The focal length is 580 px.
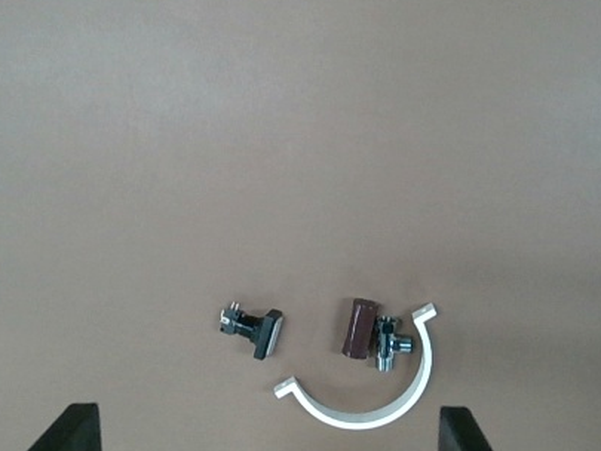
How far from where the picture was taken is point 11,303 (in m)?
0.66

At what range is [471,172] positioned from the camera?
0.61 m

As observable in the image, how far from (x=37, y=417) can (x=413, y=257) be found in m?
0.47

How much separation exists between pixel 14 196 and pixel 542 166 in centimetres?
57.8

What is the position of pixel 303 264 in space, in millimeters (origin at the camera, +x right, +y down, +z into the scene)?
(3, 43, 634)

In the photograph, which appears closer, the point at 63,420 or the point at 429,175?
the point at 63,420

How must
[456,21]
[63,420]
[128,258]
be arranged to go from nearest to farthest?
1. [63,420]
2. [456,21]
3. [128,258]

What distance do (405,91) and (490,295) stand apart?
0.24 metres

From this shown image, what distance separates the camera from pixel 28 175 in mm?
635

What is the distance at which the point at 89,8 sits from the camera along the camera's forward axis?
0.61m

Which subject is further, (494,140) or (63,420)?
(494,140)

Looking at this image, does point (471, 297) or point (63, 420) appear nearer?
point (63, 420)

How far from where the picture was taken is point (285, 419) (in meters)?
0.66

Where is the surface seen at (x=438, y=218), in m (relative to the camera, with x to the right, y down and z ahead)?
(0.149, -0.007, 0.621)

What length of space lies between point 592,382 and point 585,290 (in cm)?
10.6

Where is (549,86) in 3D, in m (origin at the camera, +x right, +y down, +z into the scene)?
(0.262, -0.146, 0.598)

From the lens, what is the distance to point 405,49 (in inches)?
23.64

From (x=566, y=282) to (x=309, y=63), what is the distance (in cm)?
36.6

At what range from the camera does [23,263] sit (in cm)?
64.8

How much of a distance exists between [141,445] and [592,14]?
2.250 feet

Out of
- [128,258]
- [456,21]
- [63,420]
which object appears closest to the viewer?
[63,420]

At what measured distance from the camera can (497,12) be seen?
591 mm

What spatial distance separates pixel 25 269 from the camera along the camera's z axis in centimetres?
64.9
